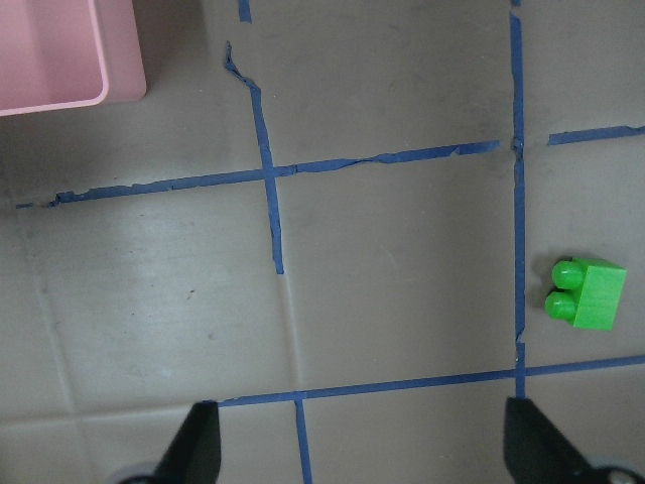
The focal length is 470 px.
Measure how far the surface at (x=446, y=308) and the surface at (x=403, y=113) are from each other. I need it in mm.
200
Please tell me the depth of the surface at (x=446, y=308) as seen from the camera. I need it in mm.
481
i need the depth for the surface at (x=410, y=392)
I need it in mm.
504
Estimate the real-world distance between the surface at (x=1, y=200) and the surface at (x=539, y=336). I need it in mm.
559
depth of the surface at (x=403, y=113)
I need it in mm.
435
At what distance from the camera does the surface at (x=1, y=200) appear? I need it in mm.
456
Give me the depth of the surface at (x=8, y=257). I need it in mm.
470
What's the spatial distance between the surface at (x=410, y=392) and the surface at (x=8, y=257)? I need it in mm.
437
